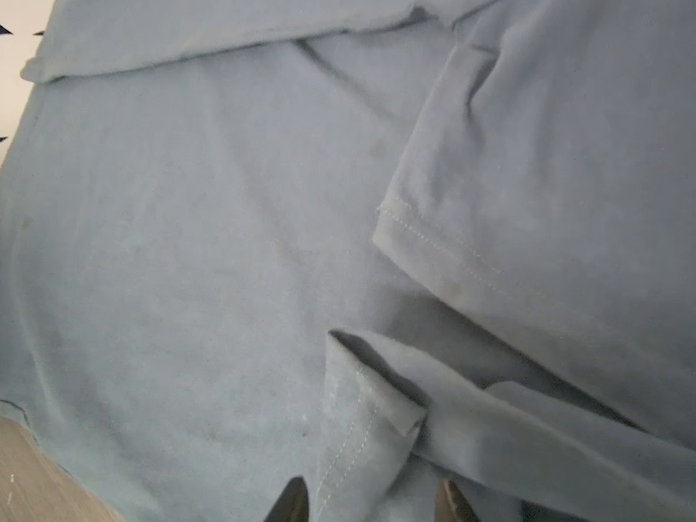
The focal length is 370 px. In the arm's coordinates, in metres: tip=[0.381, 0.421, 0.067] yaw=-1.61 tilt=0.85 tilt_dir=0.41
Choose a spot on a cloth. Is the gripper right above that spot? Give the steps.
Cloth: at (189, 321)
Spot straight below the gripper: (420, 471)
Offset right in the picture ≈ -0.124 m
Offset up in the picture ≈ 0.059 m
Picture right, in the arm's axes = (cos(yaw), sin(yaw)) = (cos(-1.61), sin(-1.61)) = (-0.039, -0.999)
Picture up, in the arm's axes = (-sin(yaw), cos(yaw)) = (0.999, -0.039)
Move = offset right × picture right + offset up × picture up = -0.124 × (-0.039, -0.999) + 0.059 × (0.999, -0.039) = (0.064, 0.122) m
New position = tip + move = (0.381, 0.421) + (0.064, 0.122) = (0.445, 0.543) m
Length of the move = √(0.064² + 0.122²) = 0.138 m
Lined up (within 0.02 m)? 0.138 ≥ 0.02, so no
